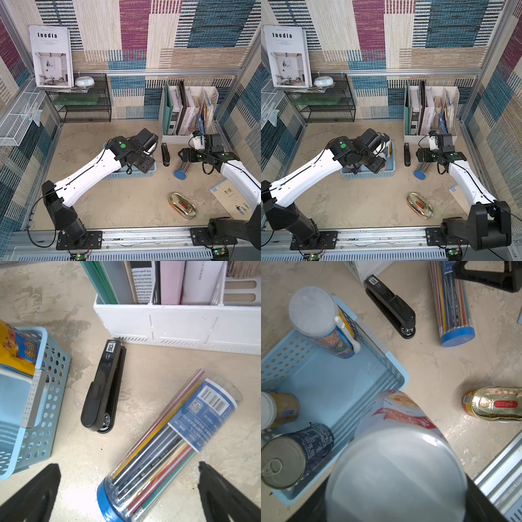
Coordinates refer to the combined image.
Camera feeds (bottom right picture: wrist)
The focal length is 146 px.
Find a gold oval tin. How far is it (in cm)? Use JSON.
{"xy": [507, 405], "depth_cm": 29.8}
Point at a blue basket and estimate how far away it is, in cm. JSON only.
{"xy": [391, 358], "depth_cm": 25.4}
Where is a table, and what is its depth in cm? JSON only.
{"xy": [434, 379], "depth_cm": 33.5}
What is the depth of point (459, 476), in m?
0.067
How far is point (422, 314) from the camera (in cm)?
34.1
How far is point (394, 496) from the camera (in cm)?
6.4
